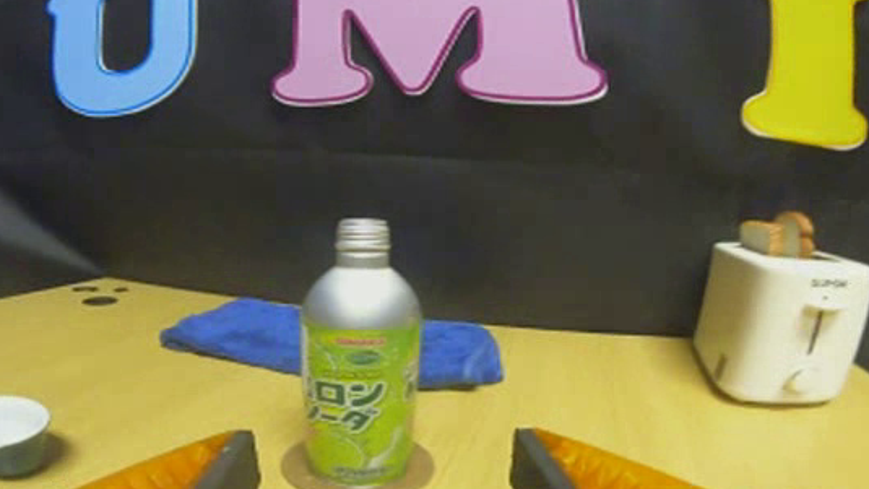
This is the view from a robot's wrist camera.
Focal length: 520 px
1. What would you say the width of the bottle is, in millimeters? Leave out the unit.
63
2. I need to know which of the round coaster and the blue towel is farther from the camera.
blue towel
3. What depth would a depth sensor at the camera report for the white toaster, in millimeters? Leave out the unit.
330
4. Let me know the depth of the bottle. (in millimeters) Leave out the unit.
258
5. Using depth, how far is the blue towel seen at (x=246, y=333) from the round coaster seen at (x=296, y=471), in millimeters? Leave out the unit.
250
